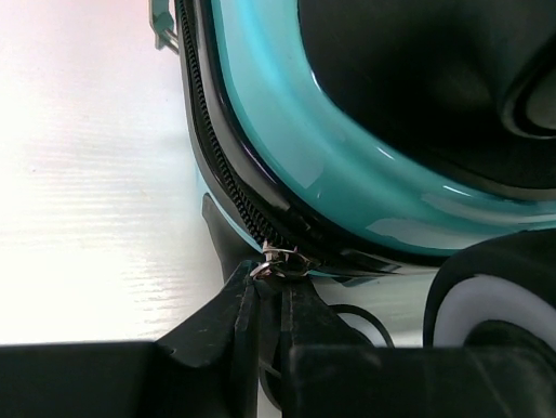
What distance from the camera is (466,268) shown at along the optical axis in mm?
74

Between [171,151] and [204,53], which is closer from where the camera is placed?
[204,53]

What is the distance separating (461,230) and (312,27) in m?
0.064

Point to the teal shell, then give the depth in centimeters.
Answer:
(300, 143), 10.3 centimeters

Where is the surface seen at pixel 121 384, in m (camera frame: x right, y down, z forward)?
(-0.013, 0.015, 0.036)

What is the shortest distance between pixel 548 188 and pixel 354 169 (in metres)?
0.048

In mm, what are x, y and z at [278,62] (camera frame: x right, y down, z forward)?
(0, -33, 95)

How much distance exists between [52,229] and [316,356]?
219 millimetres

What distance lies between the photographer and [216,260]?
0.765 ft

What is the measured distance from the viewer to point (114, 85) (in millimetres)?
254

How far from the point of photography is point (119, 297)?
215 mm

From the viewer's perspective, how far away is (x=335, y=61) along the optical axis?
0.291 feet

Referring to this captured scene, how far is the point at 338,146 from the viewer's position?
99mm

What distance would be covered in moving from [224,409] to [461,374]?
0.047 metres

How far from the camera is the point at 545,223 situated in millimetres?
107

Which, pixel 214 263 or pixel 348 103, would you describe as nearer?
pixel 348 103

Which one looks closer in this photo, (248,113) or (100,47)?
(248,113)

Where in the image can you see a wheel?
(527, 327)

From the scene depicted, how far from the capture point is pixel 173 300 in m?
0.220
